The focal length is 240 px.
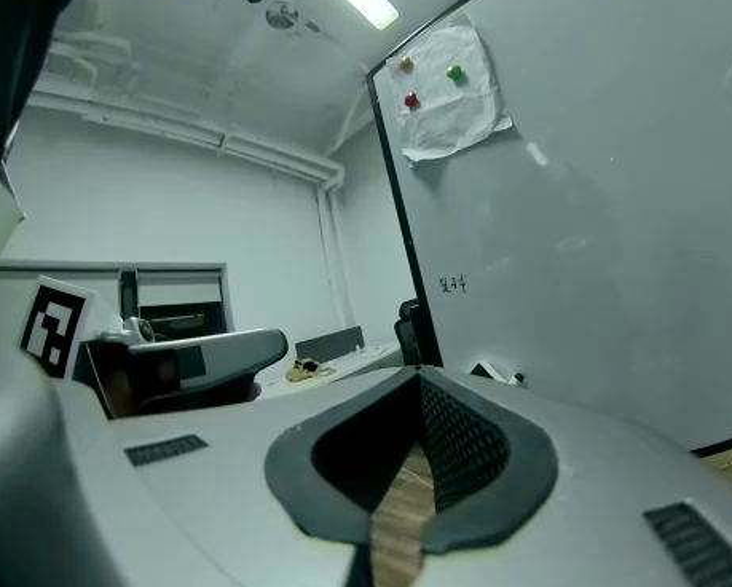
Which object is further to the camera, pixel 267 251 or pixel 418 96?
pixel 267 251

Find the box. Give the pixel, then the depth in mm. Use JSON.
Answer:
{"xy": [485, 370], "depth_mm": 340}

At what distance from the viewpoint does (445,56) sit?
0.991 feet

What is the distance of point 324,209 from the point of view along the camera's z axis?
2.827 meters

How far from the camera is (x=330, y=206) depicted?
288.1cm

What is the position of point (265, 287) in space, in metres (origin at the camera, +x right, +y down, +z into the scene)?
(-0.938, -0.037, 2.269)

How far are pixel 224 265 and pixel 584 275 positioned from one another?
2396 millimetres

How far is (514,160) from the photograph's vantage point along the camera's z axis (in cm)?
26.4

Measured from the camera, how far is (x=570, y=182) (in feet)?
0.707

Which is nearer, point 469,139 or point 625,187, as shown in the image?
point 625,187

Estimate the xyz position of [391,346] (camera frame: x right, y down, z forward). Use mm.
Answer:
(236, 520, 2344)

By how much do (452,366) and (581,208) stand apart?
0.318 meters

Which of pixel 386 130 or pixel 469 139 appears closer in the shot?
pixel 469 139

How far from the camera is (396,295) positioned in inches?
95.96

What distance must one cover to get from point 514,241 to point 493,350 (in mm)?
169

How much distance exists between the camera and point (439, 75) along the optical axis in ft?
1.054

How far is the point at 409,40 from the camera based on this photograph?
0.353m

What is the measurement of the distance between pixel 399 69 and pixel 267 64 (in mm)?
2408
